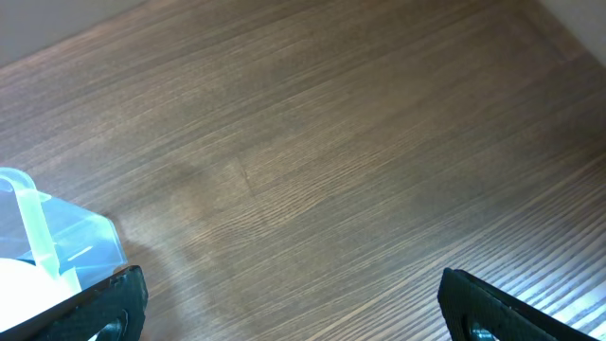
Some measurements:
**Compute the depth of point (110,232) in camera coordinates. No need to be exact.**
0.35 m

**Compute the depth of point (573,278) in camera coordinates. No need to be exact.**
0.33 m

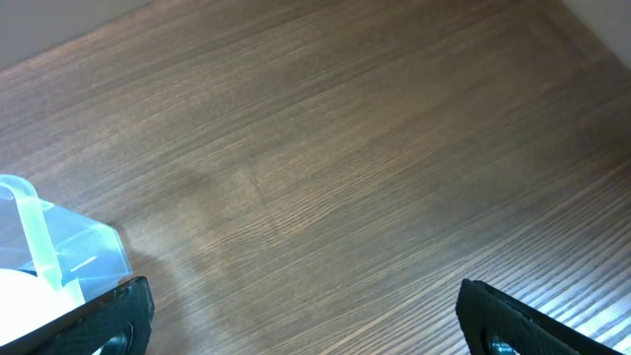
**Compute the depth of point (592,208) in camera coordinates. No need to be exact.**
0.35 m

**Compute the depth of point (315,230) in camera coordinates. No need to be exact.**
0.36 m

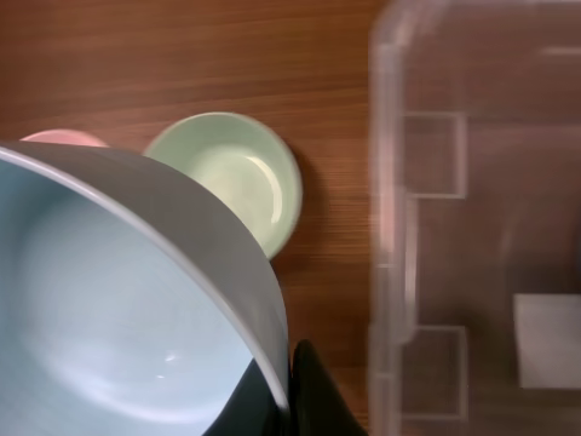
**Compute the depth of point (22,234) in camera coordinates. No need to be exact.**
0.11 m

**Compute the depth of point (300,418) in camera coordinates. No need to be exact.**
0.06 m

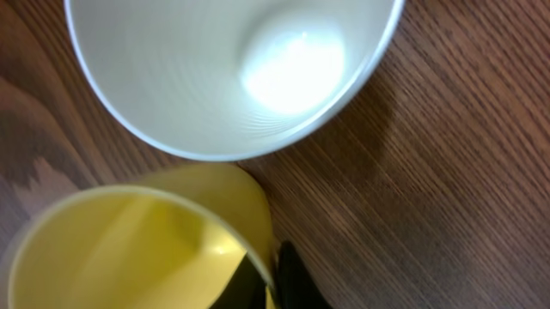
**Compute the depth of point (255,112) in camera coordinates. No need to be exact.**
0.14 m

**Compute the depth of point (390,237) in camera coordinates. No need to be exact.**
0.14 m

